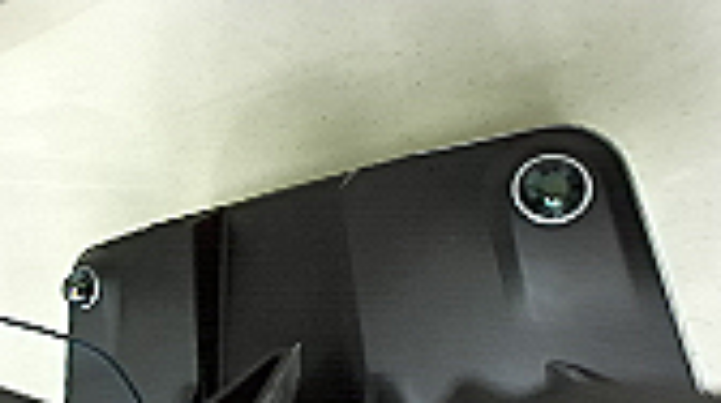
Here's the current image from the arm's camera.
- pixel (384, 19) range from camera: 26.3in
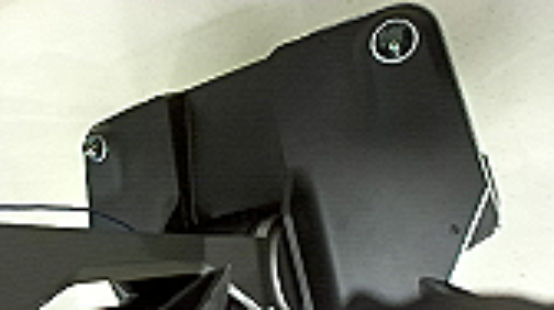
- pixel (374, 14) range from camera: 14.8in
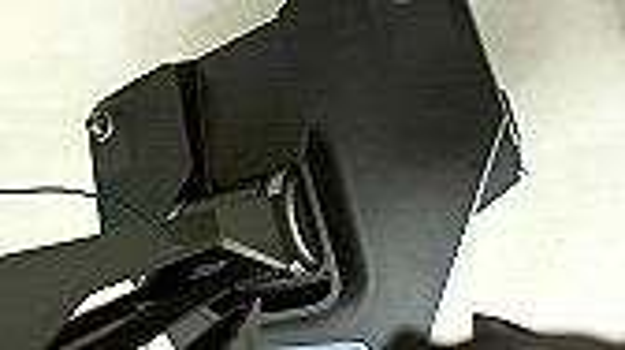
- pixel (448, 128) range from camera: 15.2in
